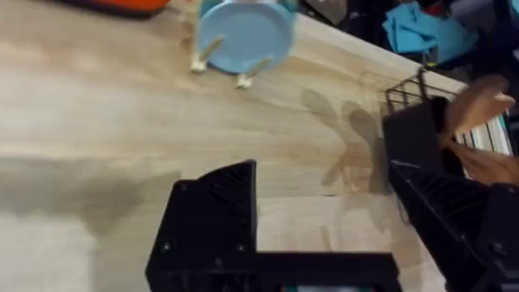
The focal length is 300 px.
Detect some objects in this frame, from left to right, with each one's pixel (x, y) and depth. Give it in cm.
light blue round container: [253, 32], 33.4 cm
turquoise cloth: [408, 29], 201.9 cm
wooden spoon: [484, 100], 37.4 cm
wooden spoon: [488, 168], 39.4 cm

